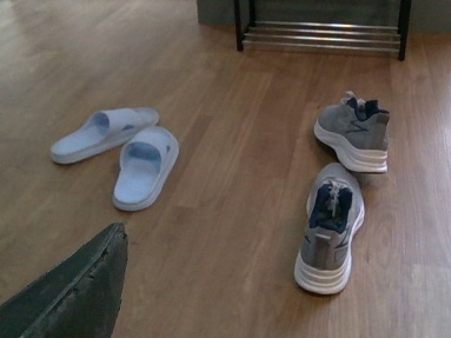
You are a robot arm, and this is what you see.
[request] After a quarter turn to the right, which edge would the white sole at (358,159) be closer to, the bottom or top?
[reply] bottom
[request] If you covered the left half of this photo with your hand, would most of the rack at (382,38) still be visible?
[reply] yes
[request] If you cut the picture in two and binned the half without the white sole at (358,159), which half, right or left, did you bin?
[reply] left
